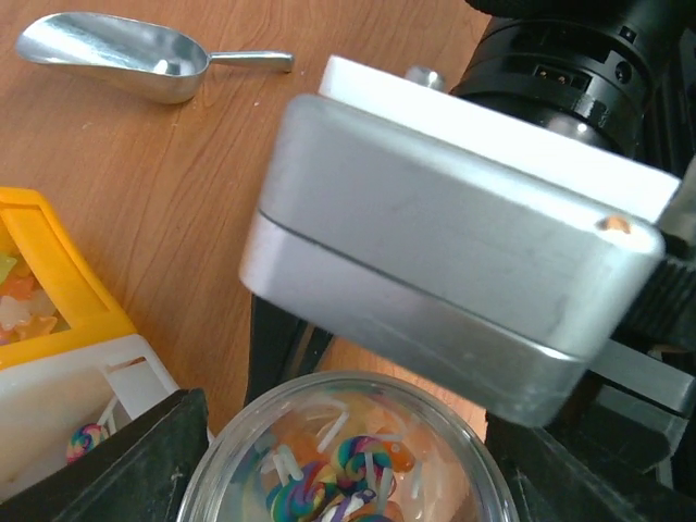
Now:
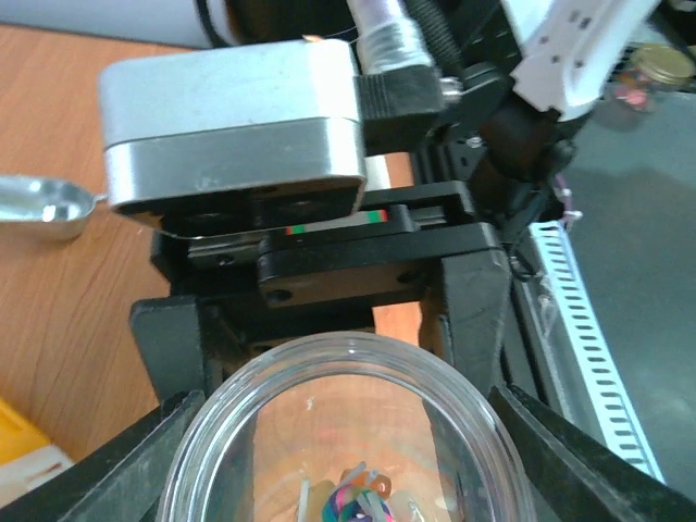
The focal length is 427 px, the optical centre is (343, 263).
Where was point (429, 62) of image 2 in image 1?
moved
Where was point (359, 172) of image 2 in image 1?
moved
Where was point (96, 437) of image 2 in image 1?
[187, 334]
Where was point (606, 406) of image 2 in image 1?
out of view
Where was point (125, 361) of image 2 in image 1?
[225, 254]
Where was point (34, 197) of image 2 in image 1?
[145, 47]
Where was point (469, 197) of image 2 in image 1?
moved
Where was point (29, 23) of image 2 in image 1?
out of view
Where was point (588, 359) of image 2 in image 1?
out of view
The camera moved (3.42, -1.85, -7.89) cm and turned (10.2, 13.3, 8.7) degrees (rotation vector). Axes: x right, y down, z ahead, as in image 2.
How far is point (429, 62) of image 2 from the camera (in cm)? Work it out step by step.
In image 1: it moved, so can't triangulate
Depth ≈ 7.9 cm
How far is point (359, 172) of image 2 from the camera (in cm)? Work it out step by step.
In image 1: it moved, so can't triangulate
Depth ≈ 6.9 cm
